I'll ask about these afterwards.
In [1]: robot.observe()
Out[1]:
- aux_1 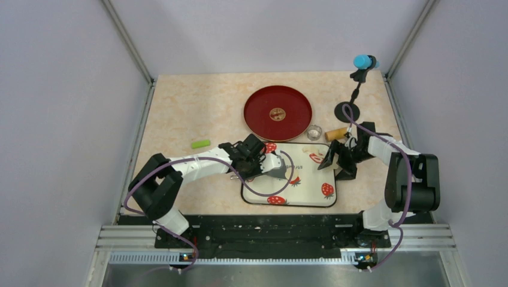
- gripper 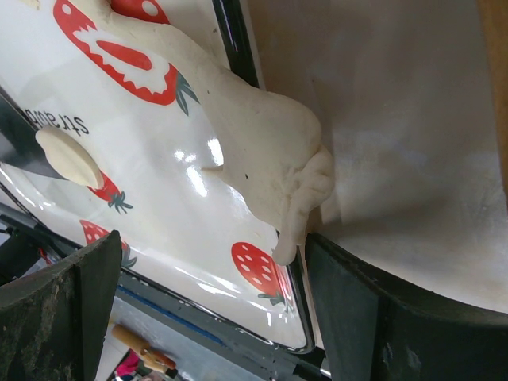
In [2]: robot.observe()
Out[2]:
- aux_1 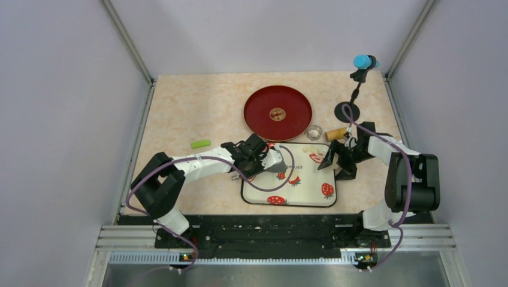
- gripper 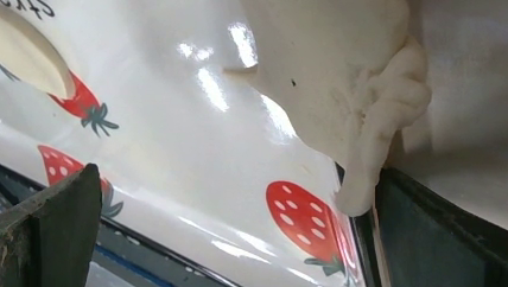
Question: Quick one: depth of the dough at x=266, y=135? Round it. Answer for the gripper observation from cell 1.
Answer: 8 cm.

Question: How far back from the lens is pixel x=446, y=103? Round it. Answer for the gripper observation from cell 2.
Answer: 12 cm.

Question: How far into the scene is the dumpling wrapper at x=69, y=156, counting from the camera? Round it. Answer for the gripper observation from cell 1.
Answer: 21 cm.

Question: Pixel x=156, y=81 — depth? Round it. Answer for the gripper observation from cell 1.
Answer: 12 cm.

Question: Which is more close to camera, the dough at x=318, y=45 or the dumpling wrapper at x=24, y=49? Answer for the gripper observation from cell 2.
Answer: The dough.

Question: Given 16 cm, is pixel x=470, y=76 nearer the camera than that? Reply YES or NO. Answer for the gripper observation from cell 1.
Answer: YES.

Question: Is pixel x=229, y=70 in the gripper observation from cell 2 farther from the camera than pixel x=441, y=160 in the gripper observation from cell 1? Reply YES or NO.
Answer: YES.

